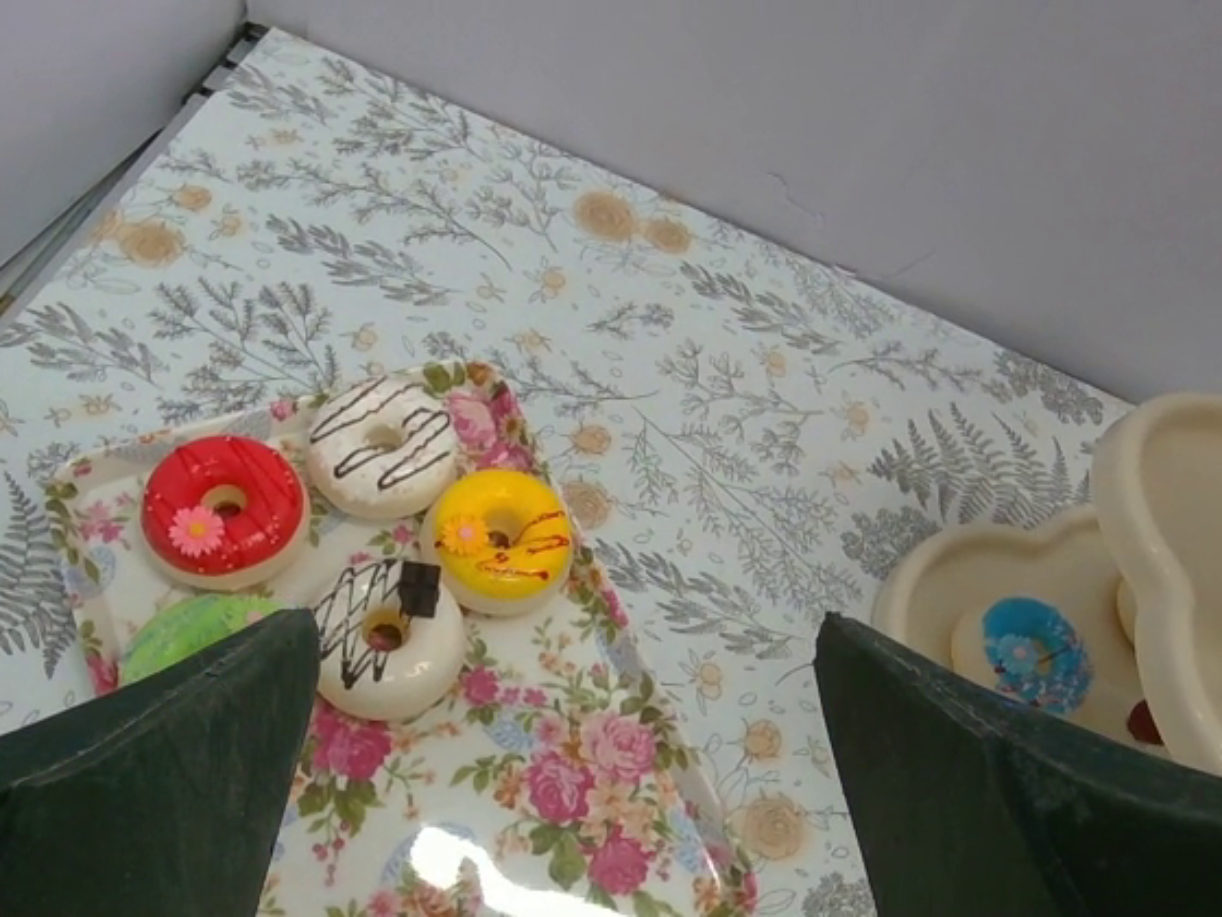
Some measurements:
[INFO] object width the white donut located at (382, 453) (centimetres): 6.5
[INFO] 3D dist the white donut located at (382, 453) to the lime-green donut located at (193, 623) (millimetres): 107
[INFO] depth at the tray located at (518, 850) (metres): 0.351
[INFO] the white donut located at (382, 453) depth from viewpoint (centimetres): 38.0
